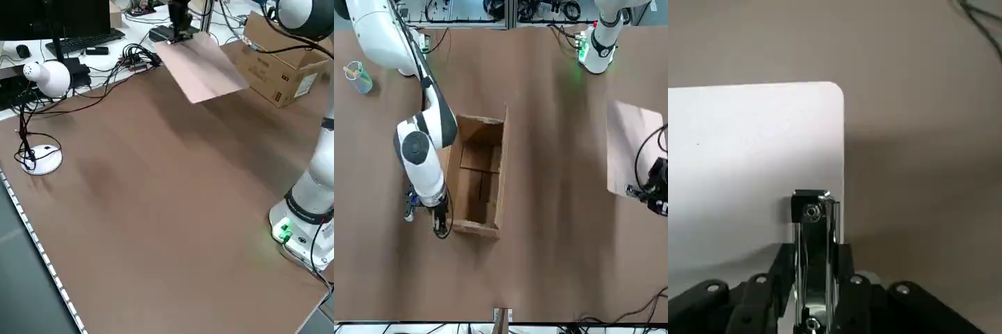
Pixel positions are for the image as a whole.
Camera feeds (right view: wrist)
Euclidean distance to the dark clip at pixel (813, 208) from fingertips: 1.2 inches
